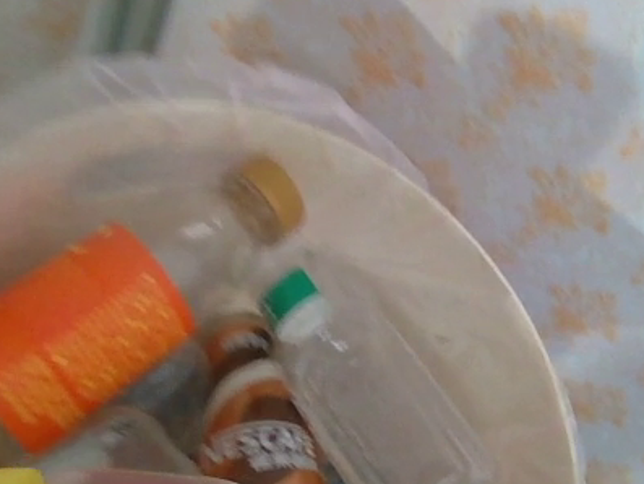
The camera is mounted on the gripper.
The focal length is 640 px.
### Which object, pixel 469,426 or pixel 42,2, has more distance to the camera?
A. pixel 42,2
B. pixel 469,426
A

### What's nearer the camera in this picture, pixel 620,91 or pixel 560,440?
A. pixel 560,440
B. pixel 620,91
A

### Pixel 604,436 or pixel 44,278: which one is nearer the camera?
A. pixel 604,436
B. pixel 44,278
B

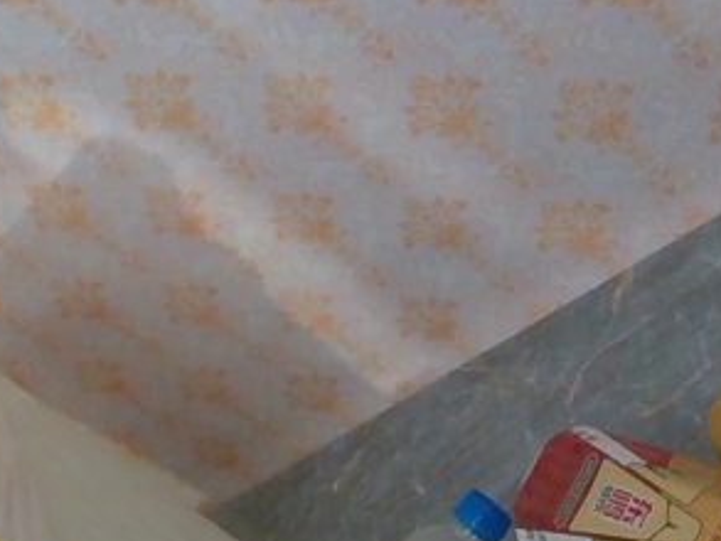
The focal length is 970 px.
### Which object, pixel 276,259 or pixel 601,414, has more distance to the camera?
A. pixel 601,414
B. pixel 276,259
B

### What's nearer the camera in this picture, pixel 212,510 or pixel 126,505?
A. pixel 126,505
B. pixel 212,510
A

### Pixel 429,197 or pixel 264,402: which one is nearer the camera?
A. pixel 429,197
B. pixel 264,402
A

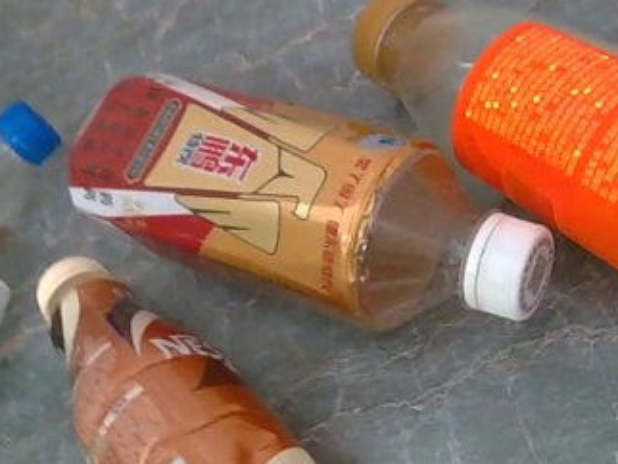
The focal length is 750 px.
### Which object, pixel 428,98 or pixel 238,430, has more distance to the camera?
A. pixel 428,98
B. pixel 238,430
A

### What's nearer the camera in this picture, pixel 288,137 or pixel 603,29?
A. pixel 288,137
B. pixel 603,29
A

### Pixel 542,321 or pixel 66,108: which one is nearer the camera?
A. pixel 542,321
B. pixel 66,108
A

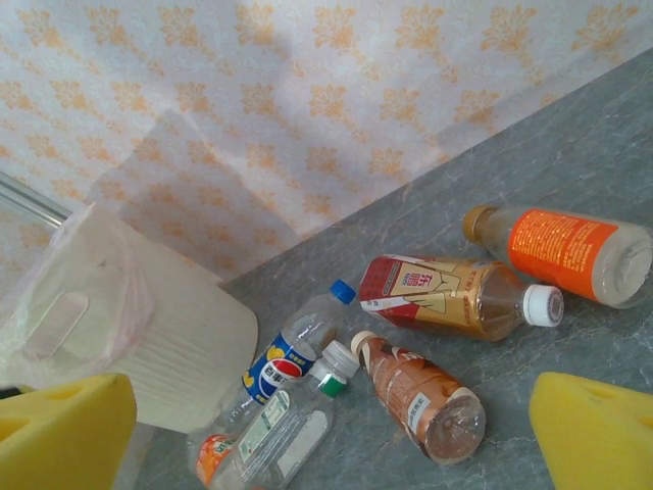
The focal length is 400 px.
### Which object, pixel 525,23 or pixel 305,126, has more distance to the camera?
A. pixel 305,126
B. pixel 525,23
A

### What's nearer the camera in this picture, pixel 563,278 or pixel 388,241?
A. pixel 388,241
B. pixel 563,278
B

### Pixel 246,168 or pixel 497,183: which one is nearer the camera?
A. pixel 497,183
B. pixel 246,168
A

